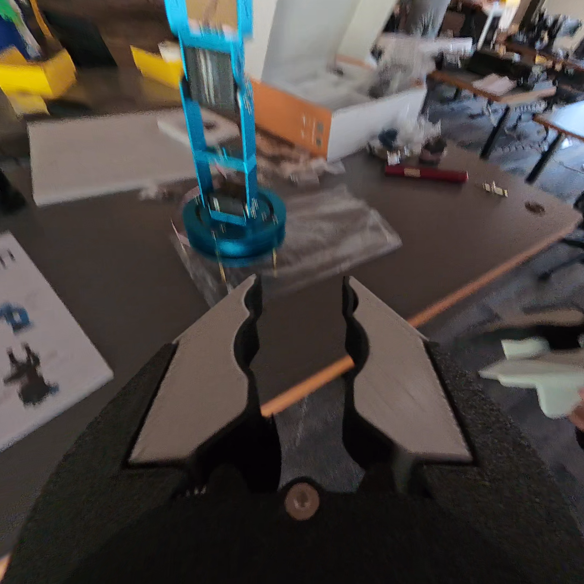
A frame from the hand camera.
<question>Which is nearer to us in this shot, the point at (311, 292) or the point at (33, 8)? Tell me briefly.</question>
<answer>I'd say the point at (311, 292).</answer>
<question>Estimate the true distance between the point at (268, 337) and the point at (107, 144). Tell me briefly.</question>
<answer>20.7 inches or so.</answer>
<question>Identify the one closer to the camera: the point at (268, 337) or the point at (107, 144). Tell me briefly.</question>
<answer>Pretty sure it's the point at (268, 337).</answer>
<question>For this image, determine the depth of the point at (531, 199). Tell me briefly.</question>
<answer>About 22.4 inches from the camera.</answer>
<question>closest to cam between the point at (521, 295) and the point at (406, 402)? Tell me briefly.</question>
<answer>The point at (406, 402) is closer to the camera.</answer>
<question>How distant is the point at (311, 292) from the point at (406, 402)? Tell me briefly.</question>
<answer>I get 12.5 inches.</answer>
